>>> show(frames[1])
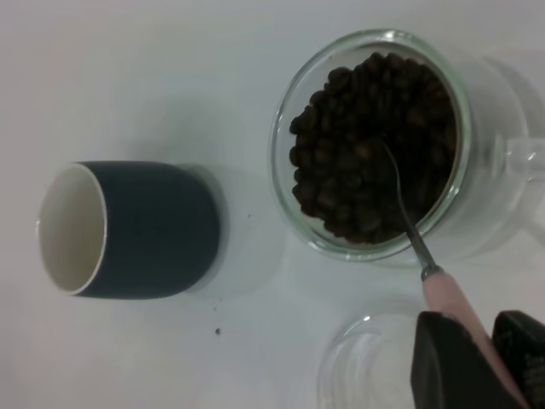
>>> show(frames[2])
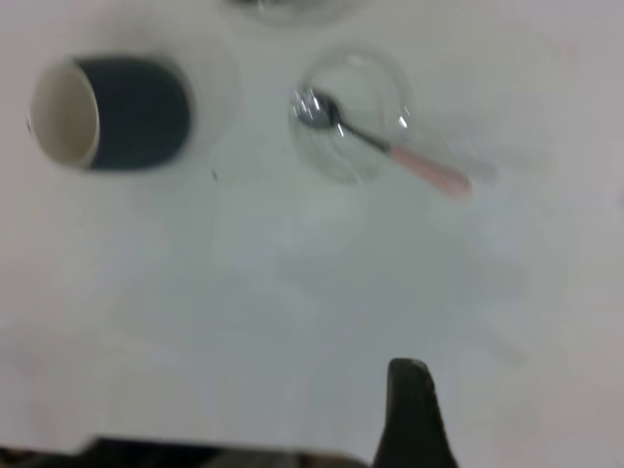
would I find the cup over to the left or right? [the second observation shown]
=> left
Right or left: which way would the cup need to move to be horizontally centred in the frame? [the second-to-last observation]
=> right
